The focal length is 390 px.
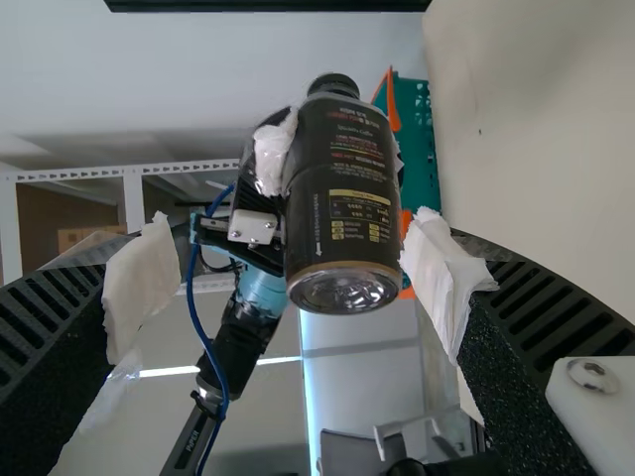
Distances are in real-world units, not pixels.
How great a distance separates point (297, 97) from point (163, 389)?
2052 mm

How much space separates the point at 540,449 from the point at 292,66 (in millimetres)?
856

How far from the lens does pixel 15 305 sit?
7.3 cm

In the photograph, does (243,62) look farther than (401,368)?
No

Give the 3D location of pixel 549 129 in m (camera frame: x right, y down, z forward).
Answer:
(0.214, -0.101, 0.358)

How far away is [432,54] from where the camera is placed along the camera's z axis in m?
0.587

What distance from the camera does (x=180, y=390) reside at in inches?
92.12

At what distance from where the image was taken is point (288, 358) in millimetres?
2458

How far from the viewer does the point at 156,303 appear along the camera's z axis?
10.0 cm

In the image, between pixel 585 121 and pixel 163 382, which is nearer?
pixel 585 121

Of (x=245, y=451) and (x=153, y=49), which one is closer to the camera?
(x=153, y=49)

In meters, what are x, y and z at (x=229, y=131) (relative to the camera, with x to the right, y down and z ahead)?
(-0.266, -0.319, 1.167)

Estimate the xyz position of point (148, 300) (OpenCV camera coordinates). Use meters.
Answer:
(-0.042, 0.016, 0.096)

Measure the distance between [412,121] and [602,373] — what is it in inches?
23.79

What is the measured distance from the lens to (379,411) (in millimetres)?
2497

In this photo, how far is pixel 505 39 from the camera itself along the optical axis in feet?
1.341

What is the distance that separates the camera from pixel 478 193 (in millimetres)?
491

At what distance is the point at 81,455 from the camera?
2.272 metres

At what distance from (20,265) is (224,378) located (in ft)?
3.405

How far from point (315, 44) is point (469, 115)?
379 mm

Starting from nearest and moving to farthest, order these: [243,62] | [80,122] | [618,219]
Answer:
[618,219] → [243,62] → [80,122]

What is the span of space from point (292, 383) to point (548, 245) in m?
2.315

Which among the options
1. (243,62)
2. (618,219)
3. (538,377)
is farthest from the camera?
(243,62)
